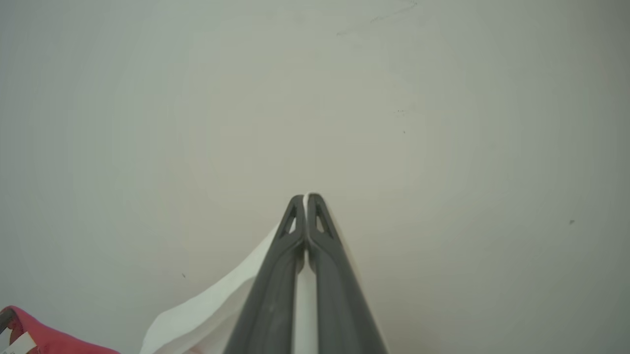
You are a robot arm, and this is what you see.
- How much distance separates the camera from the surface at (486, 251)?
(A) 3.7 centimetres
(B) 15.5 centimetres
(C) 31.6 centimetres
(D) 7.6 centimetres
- C
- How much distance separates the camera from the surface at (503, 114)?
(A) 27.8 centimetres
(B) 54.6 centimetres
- A
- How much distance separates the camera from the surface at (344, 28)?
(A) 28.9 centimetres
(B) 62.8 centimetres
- A
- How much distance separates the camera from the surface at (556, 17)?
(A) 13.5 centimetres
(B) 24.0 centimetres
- B
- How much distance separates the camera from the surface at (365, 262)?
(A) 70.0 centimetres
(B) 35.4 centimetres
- B
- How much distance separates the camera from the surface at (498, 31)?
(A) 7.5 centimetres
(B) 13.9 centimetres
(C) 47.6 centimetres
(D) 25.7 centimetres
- D
